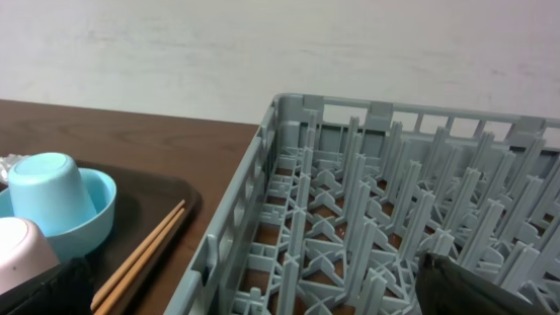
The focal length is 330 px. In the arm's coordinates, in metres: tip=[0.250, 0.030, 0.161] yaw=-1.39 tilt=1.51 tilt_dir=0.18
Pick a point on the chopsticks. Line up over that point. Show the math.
Chopsticks: pixel (134, 271)
Going straight down, the gripper lands: below the picture
Error right in the picture ≈ -0.101 m
Error up in the picture ≈ 0.143 m
Picture right, in the arm's axes = (cos(yaw), sin(yaw)) = (cos(-1.39), sin(-1.39)) = (0.180, -0.984)
Picture up, in the arm's axes = (-sin(yaw), cos(yaw)) = (0.984, 0.180)
Move = error right × picture right + error up × picture up = -0.101 × (0.180, -0.984) + 0.143 × (0.984, 0.180) = (0.123, 0.125) m
Goal = tip + move = (0.250, 0.030) + (0.123, 0.125) = (0.373, 0.155) m
Distance to move = √(0.123² + 0.125²) = 0.175 m
Already lined up (within 0.02 m)? 0.175 ≥ 0.02, so no
